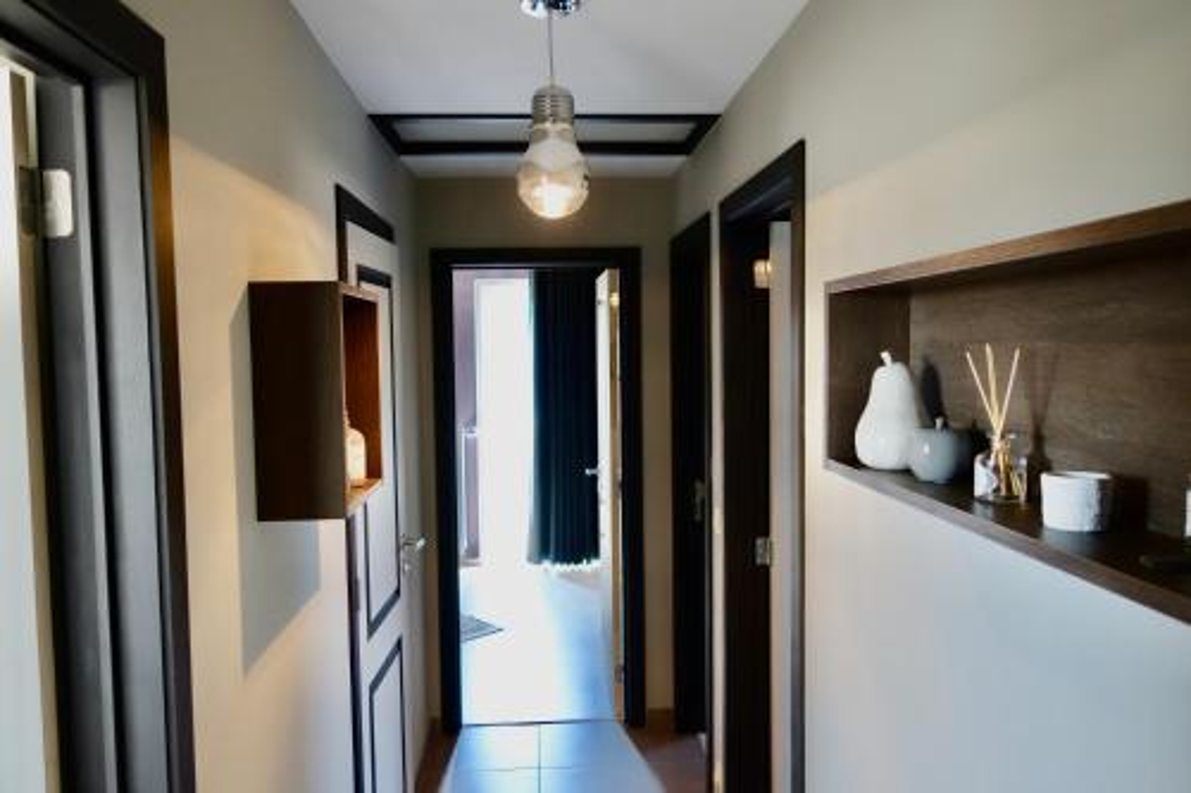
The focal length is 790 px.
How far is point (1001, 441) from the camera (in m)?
0.993
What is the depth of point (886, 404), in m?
1.213
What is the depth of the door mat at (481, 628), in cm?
458.2
